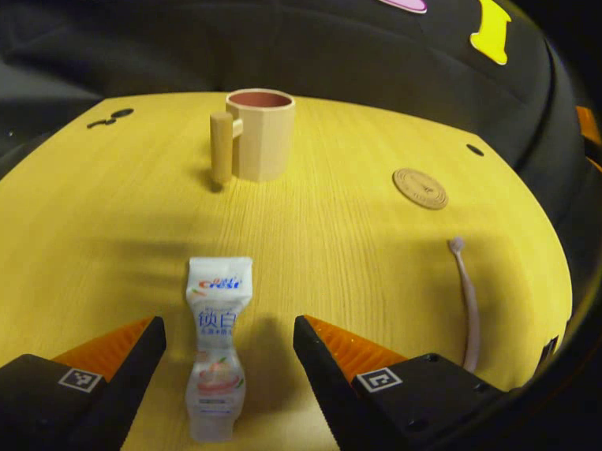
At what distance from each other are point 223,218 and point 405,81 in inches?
20.81

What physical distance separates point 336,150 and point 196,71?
1.223 ft

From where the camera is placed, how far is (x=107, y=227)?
195mm

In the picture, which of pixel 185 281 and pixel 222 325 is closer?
pixel 222 325

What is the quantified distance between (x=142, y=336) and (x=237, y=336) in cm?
7.5

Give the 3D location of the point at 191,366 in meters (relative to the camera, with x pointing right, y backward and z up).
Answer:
(-0.066, -0.137, -0.112)

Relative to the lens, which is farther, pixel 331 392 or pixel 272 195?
pixel 272 195

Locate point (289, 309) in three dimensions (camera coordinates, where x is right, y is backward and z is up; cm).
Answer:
(-0.6, -18.5, -7.3)

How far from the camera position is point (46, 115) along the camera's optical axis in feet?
1.13

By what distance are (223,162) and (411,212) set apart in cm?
22.8

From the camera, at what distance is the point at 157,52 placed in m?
0.35

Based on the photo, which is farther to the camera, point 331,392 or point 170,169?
point 170,169

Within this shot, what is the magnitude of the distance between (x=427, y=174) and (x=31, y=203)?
0.58 meters

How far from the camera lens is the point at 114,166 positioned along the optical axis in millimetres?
260

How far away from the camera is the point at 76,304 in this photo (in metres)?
0.14

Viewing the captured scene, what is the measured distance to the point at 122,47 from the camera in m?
0.31

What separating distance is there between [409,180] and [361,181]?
3.30 inches

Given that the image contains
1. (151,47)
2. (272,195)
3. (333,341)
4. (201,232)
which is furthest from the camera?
(151,47)

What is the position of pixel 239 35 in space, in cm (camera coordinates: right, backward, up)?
(-8.5, -35.1, 41.9)

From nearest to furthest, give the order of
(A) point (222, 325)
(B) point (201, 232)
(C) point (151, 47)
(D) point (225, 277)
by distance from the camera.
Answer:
1. (A) point (222, 325)
2. (D) point (225, 277)
3. (B) point (201, 232)
4. (C) point (151, 47)

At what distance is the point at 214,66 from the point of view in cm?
41.5

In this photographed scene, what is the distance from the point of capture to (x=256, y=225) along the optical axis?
237mm

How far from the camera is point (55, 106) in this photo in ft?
1.14
